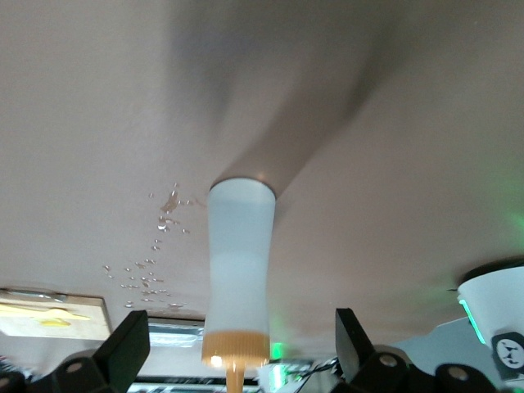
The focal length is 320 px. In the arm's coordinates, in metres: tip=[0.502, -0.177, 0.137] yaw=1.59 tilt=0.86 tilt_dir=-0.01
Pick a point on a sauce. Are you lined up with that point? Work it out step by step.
Sauce: pixel (239, 274)
Where the gripper would land if lowered straight down: (252, 117)
Error right in the picture ≈ -0.011 m
Error up in the picture ≈ -0.082 m
Picture right, in the arm's axes = (cos(yaw), sin(yaw)) = (cos(1.59), sin(1.59)) = (-0.019, 1.000)
Picture up, in the arm's axes = (-sin(yaw), cos(yaw)) = (-1.000, -0.019)
Move = error right * picture right + error up * picture up = -0.011 * (-0.019, 1.000) + (-0.082) * (-1.000, -0.019) = (0.082, -0.009) m
Goal = tip + move = (0.502, -0.177) + (0.082, -0.009) = (0.584, -0.186) m
Distance to move = sqrt(0.082^2 + (-0.009)^2) = 0.082 m
Lined up (within 0.02 m)? 0.082 >= 0.02, so no
